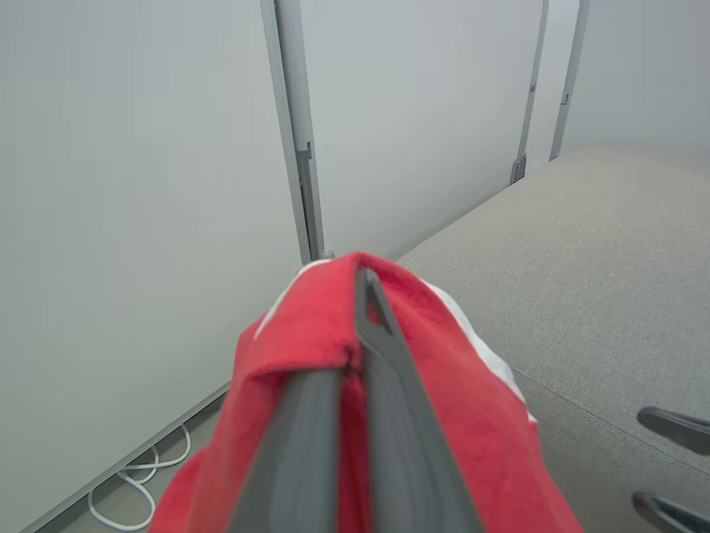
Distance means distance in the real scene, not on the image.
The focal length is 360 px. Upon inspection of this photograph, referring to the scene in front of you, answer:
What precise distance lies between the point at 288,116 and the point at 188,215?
0.26 m

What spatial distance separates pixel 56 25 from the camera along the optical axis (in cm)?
39.0

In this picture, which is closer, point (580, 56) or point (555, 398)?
point (555, 398)

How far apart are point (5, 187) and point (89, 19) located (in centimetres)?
22.3

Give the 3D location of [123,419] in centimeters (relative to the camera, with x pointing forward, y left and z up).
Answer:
(61.9, 39.6, -26.2)

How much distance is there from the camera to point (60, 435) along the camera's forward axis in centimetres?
54.9

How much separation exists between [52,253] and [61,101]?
7.59 inches

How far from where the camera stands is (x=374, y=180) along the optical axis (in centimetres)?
89.3

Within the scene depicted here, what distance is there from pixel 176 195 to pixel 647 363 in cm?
65.9

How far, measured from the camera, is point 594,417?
0.37 meters

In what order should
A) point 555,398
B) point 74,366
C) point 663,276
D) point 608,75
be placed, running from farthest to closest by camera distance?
point 608,75
point 74,366
point 663,276
point 555,398

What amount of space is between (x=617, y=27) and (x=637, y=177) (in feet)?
2.15

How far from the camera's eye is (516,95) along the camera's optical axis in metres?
1.28

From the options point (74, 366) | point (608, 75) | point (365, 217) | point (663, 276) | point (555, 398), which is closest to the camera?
point (555, 398)

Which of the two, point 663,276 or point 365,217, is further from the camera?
point 365,217

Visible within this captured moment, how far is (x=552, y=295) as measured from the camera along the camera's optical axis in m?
0.48

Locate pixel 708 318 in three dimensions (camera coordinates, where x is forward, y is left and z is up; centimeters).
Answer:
(41.8, -43.0, -6.4)

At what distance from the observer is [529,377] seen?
411mm

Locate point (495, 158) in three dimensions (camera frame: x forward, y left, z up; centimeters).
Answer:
(134.1, -53.0, 40.9)

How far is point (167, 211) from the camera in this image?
0.56 m

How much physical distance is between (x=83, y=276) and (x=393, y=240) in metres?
0.74

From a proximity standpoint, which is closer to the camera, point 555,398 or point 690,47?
point 555,398

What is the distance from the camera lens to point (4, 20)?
1.169ft
